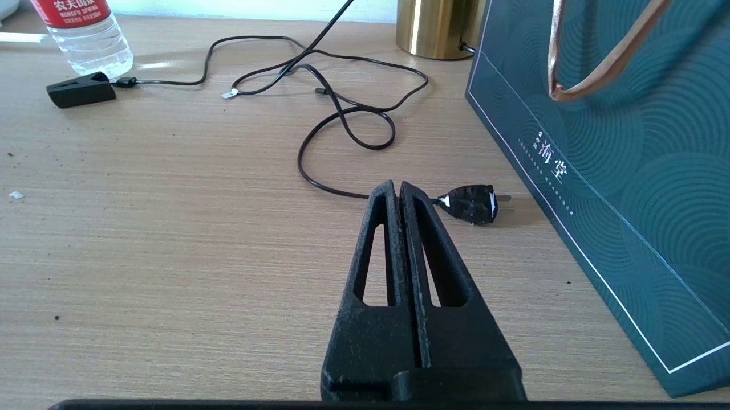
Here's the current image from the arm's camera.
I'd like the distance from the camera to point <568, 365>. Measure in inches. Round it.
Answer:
Around 9 inches
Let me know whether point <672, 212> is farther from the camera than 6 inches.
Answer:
Yes
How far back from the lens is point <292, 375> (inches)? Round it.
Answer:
Around 9 inches
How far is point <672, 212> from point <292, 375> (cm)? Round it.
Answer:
Around 23 centimeters
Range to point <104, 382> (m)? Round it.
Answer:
Around 0.21 meters
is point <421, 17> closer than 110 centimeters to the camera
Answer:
Yes
